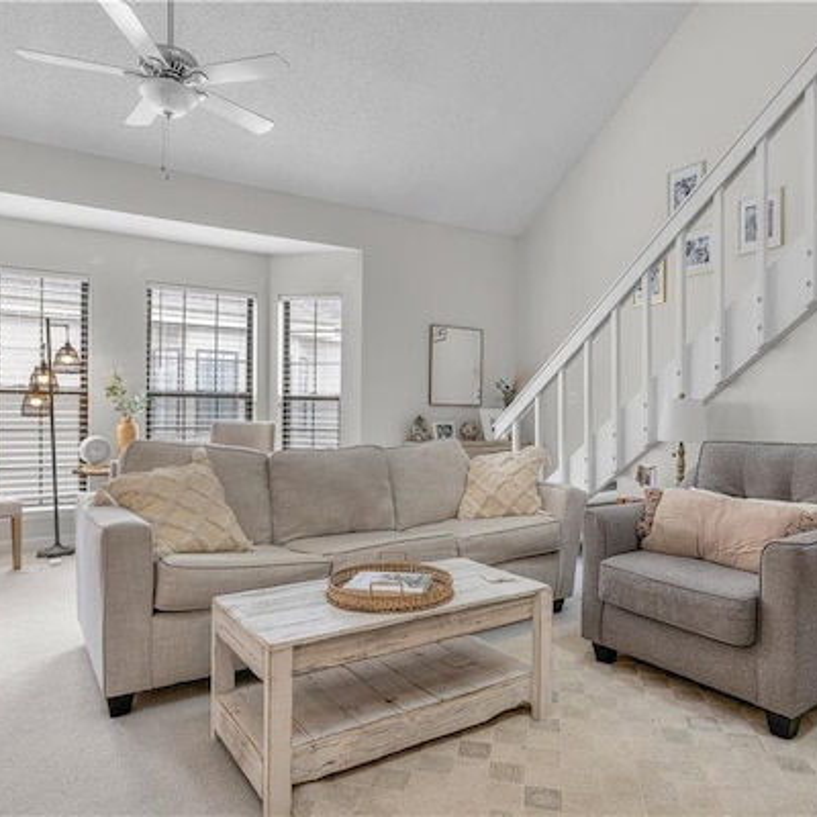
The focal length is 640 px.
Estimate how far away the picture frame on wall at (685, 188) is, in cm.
484.4
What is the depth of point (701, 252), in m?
4.70
